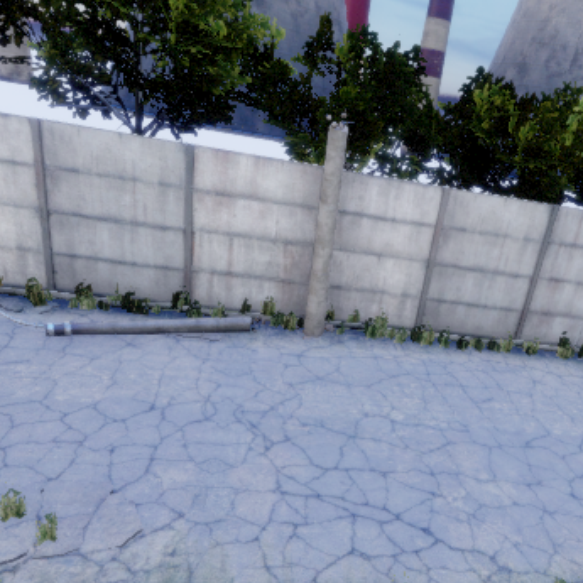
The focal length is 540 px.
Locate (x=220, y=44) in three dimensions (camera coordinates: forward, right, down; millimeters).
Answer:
(17079, -1796, -6767)

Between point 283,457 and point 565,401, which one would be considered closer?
point 283,457

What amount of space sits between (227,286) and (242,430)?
18.2ft

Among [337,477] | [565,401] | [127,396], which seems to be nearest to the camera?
[337,477]

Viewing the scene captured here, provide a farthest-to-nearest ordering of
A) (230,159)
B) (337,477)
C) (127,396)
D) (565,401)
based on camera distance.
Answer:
1. (230,159)
2. (565,401)
3. (127,396)
4. (337,477)

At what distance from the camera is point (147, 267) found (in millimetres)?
13857

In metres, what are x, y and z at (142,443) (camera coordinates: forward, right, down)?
(8.43, -2.20, 2.34)

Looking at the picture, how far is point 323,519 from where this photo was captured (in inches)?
276

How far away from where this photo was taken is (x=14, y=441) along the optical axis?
827 cm

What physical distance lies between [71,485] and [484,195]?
35.2 ft

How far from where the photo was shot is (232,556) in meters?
6.32

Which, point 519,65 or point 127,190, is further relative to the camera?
point 519,65

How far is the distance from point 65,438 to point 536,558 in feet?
22.9

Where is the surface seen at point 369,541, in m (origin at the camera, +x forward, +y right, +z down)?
(6.64, 1.00, 3.28)

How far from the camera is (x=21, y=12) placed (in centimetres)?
1712

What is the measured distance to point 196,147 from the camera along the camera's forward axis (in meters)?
13.0

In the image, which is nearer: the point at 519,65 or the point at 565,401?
the point at 565,401

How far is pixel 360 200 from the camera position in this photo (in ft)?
43.5

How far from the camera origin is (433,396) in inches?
423

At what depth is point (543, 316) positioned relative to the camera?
1413 centimetres

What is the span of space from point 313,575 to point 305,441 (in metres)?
2.85

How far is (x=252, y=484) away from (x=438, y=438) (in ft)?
11.6

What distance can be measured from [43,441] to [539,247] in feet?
38.5
